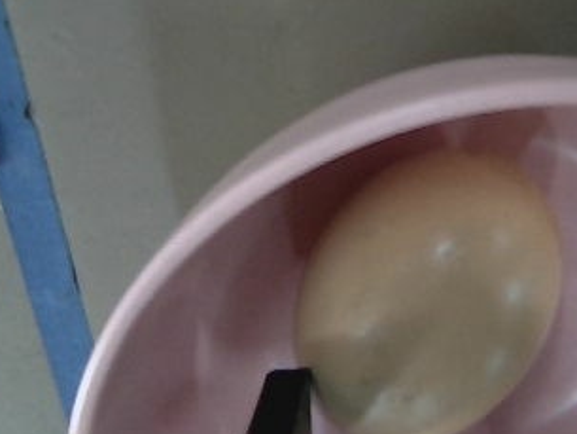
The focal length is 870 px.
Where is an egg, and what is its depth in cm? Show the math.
Location: (430, 281)
Edge pixels: (322, 402), (536, 188)
Size in the image = sqrt((536 - 322)^2 + (402 - 188)^2) = 303 px
Real size: about 5.1 cm
Depth = focal length * real size / size in the image = 870 * 5.1 / 303 = 14.6 cm
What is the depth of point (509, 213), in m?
0.143
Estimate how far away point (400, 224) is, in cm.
14.1
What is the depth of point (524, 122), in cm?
15.7
